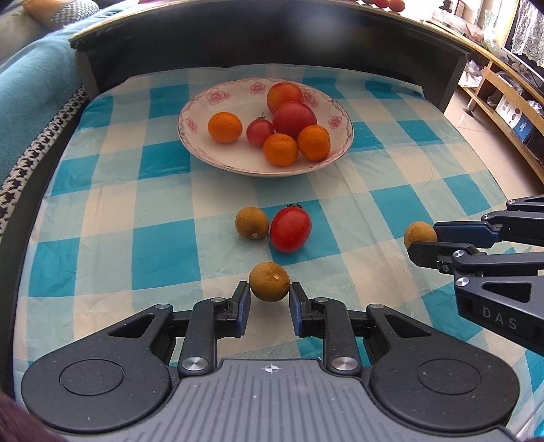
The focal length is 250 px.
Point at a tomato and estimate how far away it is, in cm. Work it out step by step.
Pixel: (291, 223)
Edges: (273, 245), (306, 212)
Size in pixels = √((306 − 273)² + (245 − 212)²) = 47 px
True size ≈ 3.6 cm
Depth = focal length × true size ÷ size in pixels = 250 × 3.6 ÷ 47 = 19.1 cm
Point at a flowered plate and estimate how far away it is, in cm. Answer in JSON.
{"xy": [242, 97], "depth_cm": 29.3}
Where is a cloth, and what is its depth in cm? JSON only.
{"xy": [135, 226], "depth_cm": 20.1}
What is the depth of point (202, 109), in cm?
26.5
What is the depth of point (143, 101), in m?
0.292
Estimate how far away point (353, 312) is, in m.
0.101
